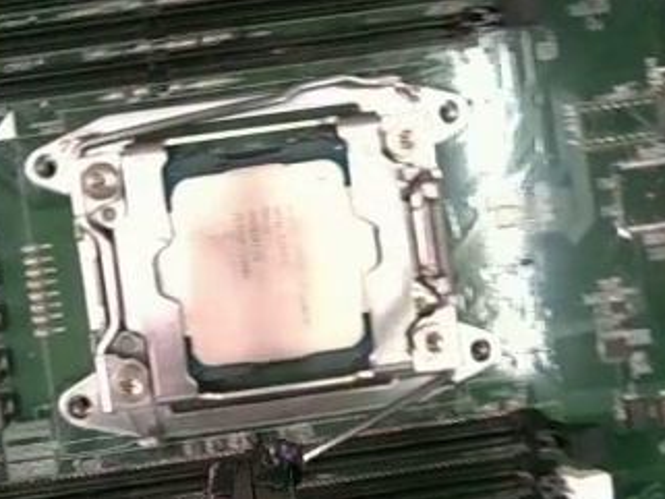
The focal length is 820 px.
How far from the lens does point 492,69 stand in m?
0.20

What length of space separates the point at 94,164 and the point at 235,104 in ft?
0.12

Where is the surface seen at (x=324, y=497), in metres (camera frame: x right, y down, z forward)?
(-0.003, 0.057, 0.197)

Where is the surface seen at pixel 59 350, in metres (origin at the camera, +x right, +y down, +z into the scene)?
(-0.064, 0.024, 0.187)

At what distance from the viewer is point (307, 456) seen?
7.70 inches

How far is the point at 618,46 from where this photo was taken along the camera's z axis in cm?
20.4

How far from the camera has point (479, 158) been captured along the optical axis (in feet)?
0.66

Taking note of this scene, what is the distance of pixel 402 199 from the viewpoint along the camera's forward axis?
0.19m

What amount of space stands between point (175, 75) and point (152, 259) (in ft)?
0.14

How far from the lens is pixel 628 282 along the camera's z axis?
0.689ft

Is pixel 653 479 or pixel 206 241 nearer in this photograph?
pixel 206 241

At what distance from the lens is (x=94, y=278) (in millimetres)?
183

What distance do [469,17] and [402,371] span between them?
0.08 m

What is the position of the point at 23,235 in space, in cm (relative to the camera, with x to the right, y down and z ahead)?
(-7.1, -0.3, 18.3)

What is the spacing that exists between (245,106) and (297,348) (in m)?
0.06

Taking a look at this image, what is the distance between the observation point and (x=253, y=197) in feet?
0.60

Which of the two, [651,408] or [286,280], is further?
[651,408]

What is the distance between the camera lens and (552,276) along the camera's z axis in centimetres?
20.6

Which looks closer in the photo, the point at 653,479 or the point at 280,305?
the point at 280,305

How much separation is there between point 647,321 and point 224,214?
10.5 centimetres

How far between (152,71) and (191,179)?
2.7cm
